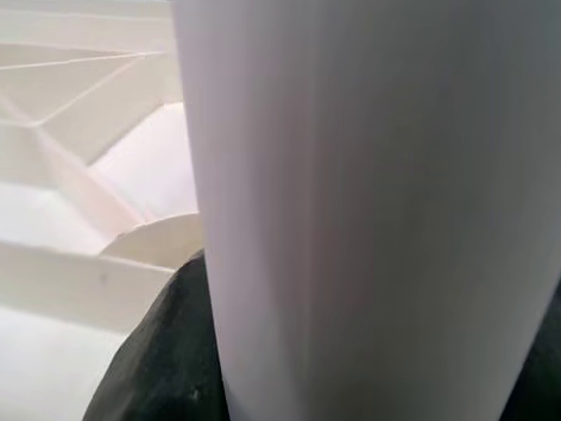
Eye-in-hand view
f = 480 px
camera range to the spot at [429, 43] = 4.6 centimetres
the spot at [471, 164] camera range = 5.1 centimetres
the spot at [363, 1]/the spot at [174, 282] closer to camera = The spot at [363, 1]
